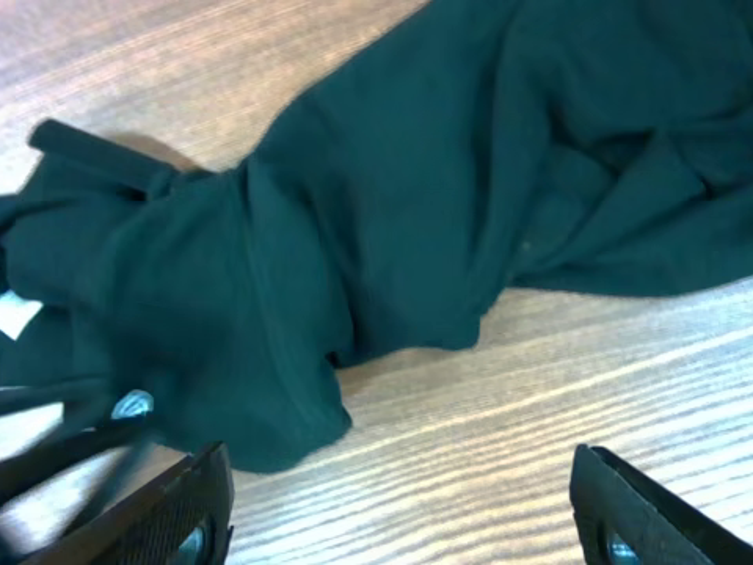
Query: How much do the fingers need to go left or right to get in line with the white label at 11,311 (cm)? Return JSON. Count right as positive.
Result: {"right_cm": -20.5}
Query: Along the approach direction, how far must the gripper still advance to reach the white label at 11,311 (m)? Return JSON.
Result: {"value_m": 0.154}
